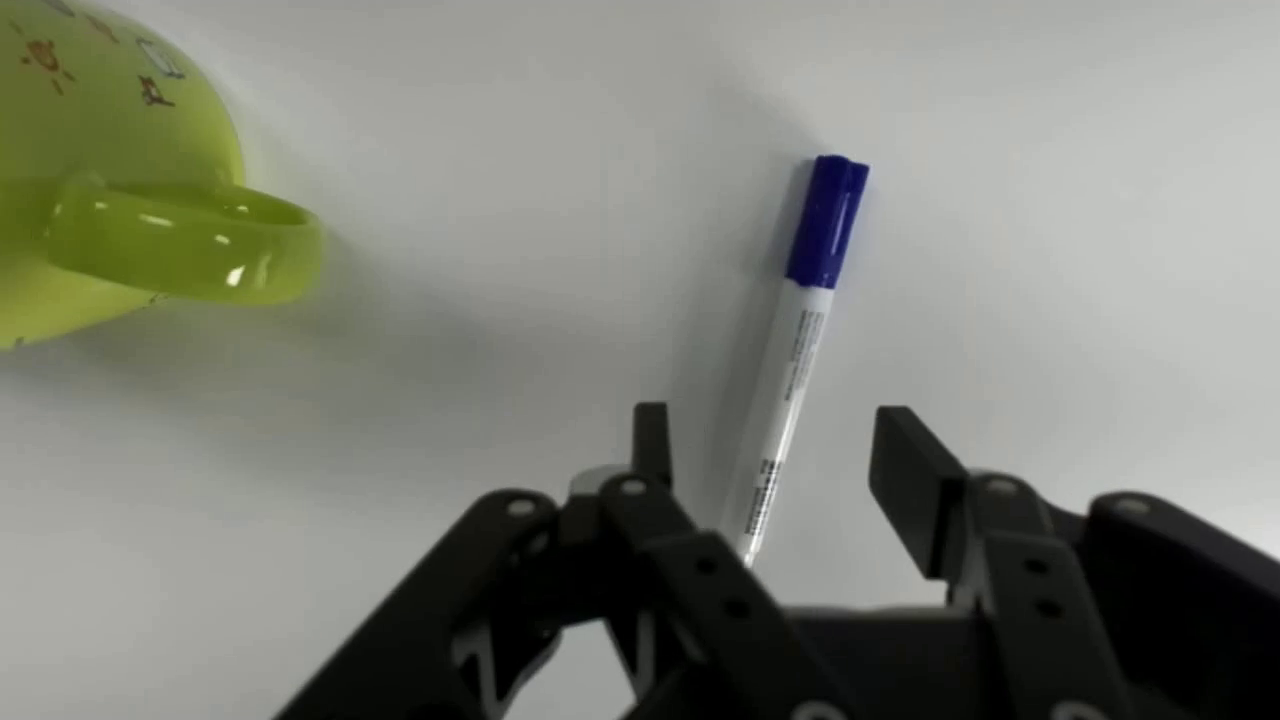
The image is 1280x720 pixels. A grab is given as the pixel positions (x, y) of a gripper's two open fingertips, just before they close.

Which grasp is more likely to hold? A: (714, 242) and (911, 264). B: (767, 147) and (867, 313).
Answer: A

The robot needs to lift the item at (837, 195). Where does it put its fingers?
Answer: [[757, 230], [875, 253]]

